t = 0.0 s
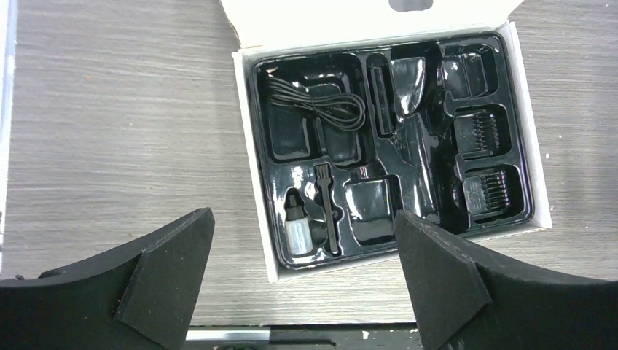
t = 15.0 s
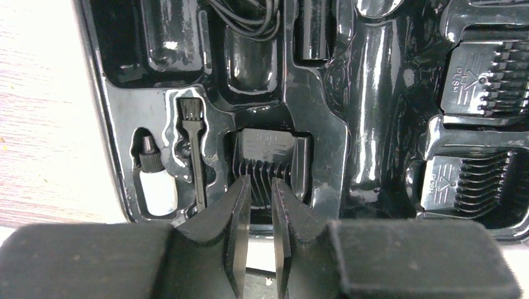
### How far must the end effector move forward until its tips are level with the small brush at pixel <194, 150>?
2.1 cm

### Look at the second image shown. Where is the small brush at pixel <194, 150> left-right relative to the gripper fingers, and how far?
left by 3.8 cm

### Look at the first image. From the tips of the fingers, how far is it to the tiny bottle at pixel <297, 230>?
13.6 cm

